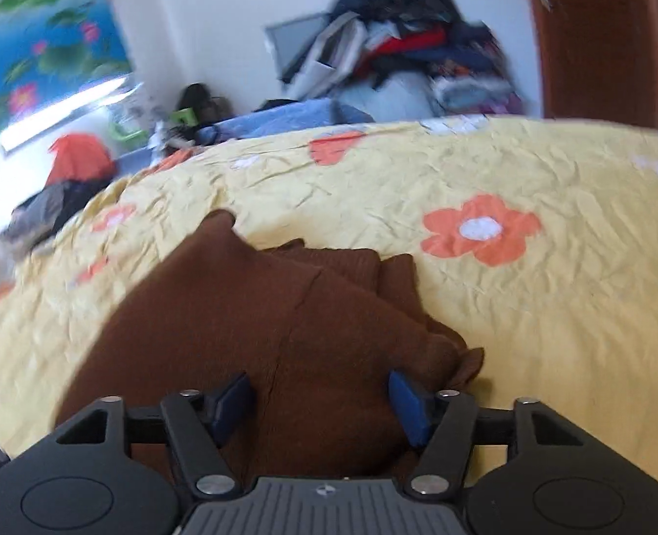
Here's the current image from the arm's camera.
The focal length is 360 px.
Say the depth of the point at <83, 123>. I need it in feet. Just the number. 6.2
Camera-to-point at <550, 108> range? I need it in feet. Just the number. 5.9
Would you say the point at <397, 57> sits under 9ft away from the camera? yes
